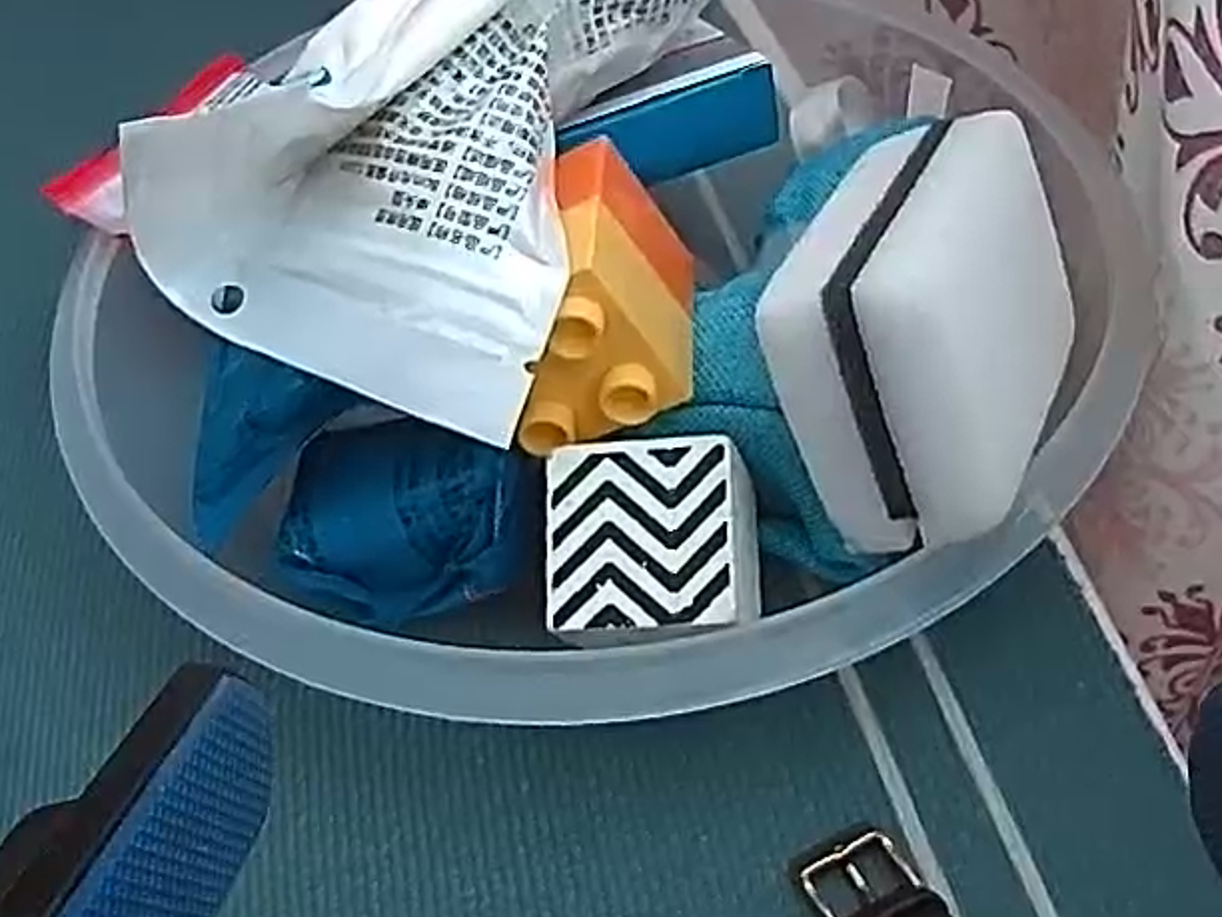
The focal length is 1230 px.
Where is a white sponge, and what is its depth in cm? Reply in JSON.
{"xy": [921, 318], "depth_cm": 16.4}
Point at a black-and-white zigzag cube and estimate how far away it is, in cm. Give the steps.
Pixel: (639, 538)
Edge pixels: (544, 540), (756, 530)
Size in the image = √((756 - 544)² + (540 - 530)²) = 212 px
True size ≈ 3.3 cm
Depth = focal length × true size / size in the image = 1230 × 3.3 / 212 = 19.1 cm
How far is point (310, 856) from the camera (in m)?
0.182
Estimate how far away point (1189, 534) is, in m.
0.238
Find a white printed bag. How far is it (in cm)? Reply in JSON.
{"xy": [400, 178], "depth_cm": 18.5}
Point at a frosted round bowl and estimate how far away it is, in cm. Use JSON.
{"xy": [160, 518], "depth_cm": 19.2}
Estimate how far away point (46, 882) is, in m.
0.074
